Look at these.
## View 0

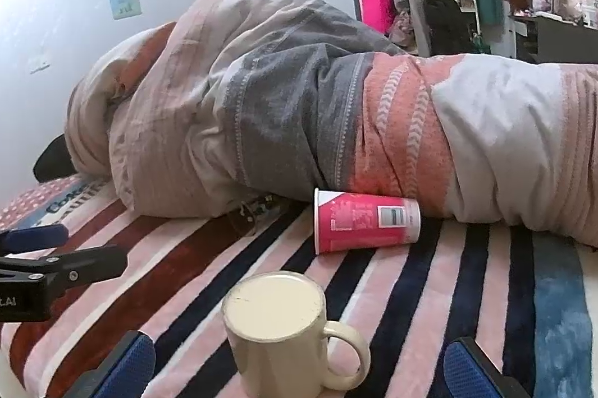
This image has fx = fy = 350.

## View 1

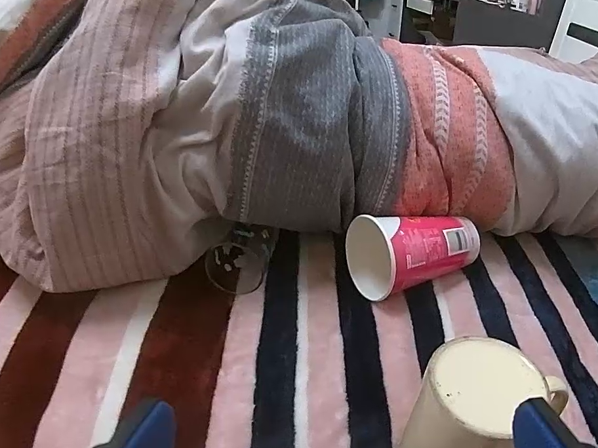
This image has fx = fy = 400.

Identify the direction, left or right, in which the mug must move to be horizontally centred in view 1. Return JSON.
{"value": "left"}
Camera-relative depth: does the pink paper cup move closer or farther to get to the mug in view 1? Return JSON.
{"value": "closer"}
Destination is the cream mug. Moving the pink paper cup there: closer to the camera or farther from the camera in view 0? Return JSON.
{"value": "closer"}
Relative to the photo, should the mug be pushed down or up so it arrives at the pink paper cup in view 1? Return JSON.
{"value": "up"}
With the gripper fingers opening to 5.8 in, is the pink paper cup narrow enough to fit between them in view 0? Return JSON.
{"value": true}
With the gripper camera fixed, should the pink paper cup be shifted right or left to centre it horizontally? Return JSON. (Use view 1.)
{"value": "left"}
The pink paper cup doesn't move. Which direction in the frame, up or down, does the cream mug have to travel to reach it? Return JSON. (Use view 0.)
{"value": "up"}
